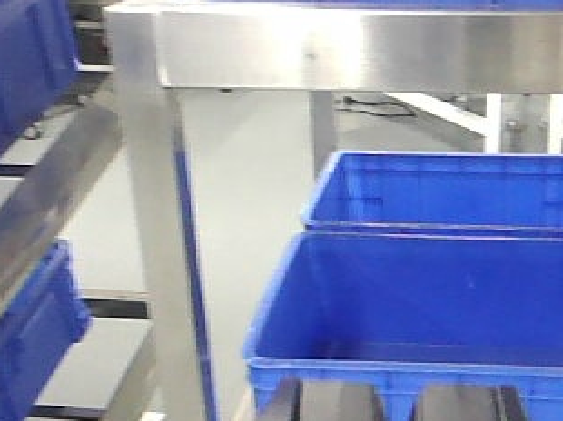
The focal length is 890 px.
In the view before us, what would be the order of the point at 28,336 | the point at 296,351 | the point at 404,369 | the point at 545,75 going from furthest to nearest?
the point at 28,336, the point at 296,351, the point at 404,369, the point at 545,75

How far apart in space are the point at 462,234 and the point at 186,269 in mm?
465

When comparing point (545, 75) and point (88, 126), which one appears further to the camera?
point (88, 126)

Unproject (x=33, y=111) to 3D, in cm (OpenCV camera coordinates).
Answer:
(-32.8, -13.1, 124.9)

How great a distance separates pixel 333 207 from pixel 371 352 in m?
0.27

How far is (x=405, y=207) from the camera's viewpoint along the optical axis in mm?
1409

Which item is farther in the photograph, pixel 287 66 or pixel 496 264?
pixel 496 264

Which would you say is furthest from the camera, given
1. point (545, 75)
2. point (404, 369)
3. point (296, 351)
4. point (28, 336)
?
point (28, 336)

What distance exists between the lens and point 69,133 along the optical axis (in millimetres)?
1144

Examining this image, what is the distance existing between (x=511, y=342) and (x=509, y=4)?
56.9 centimetres

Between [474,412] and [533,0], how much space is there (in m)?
0.61

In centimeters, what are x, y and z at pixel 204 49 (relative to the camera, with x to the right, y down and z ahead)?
(-5.6, -11.7, 67.1)

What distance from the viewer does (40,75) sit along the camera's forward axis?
128.0cm

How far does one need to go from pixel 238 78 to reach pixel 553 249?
21.91 inches

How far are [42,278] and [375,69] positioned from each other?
823 mm

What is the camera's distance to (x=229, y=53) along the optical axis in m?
0.67

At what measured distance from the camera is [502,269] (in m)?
1.09

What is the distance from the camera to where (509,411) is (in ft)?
0.34

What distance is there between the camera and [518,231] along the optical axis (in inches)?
43.36

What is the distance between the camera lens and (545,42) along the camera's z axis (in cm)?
62.8

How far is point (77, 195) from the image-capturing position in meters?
1.17

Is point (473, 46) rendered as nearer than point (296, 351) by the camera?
Yes

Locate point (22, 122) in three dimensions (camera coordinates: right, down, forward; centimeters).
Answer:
(-33.5, -11.4, 122.1)
